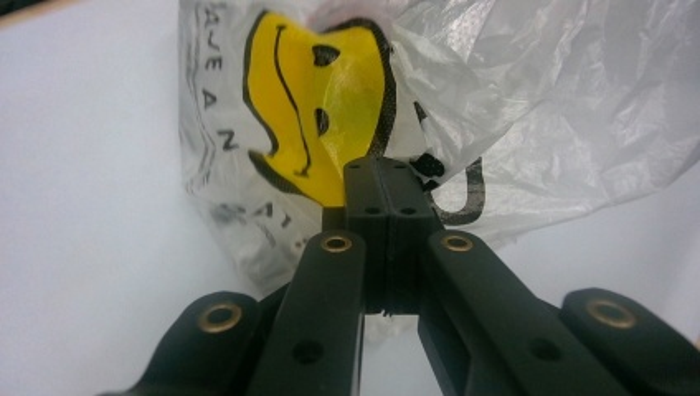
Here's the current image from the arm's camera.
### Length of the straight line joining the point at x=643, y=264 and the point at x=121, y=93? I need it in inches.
14.8 inches

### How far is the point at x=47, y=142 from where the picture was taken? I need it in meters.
0.236 meters

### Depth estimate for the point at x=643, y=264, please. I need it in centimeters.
22.1 centimeters

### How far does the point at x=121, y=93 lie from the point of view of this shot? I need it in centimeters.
26.5 centimeters

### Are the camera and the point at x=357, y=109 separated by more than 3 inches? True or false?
True

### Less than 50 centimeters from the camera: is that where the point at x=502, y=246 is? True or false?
True

